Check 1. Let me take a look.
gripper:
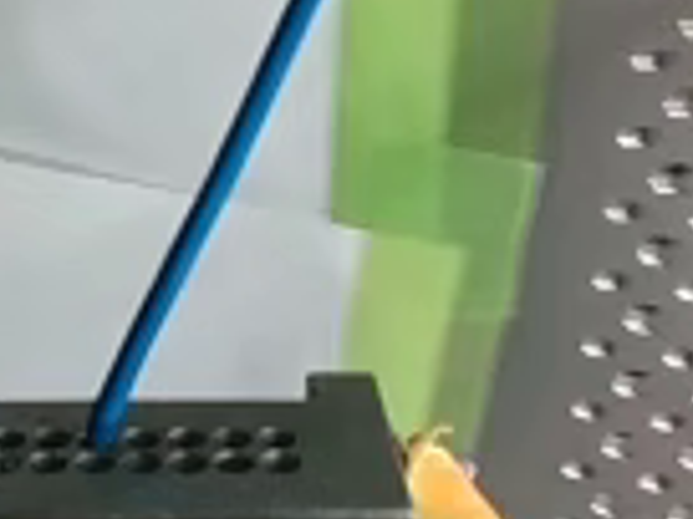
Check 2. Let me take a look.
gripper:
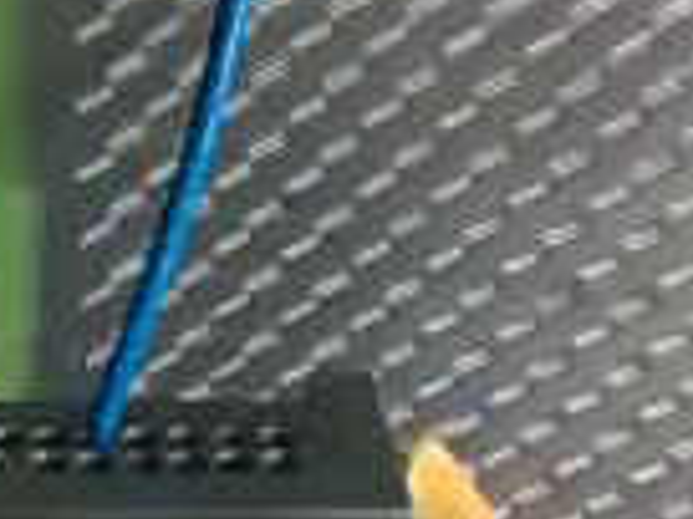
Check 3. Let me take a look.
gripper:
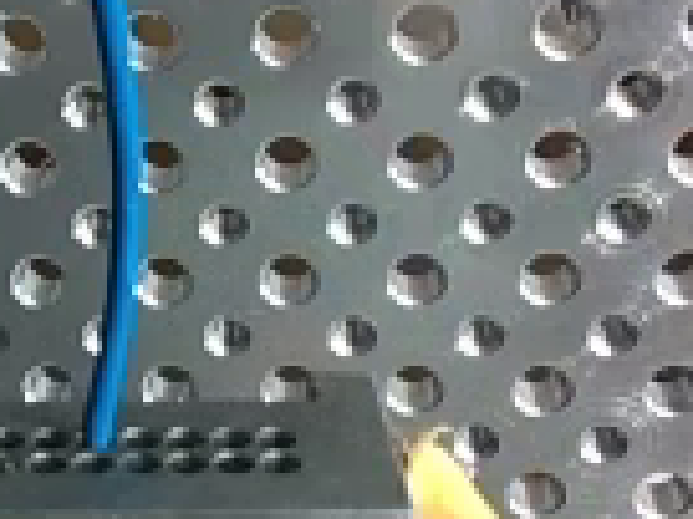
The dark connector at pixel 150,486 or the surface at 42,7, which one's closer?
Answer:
The dark connector at pixel 150,486
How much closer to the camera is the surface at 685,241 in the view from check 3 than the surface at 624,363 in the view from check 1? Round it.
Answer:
7 inches
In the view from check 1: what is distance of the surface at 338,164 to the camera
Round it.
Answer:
16 inches
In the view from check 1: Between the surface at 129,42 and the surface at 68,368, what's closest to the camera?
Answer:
The surface at 129,42
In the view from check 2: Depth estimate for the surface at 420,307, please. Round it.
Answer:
17 inches
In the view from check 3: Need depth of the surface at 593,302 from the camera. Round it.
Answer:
10 inches
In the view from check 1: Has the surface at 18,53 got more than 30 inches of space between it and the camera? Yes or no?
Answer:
No
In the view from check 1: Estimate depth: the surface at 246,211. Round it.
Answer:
16 inches
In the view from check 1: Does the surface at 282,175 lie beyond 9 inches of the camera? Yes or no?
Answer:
Yes
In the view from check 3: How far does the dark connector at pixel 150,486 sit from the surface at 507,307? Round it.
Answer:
5 inches
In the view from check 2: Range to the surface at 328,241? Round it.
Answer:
17 inches
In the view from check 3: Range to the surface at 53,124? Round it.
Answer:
9 inches
